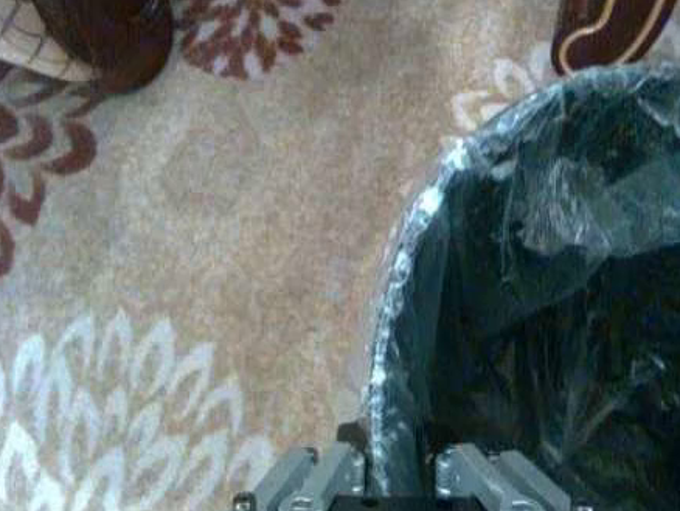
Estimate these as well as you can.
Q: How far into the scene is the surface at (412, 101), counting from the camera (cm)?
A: 69.1
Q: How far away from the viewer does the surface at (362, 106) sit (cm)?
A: 69.8
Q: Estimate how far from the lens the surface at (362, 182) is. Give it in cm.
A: 65.5
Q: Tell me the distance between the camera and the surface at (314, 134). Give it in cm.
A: 69.0
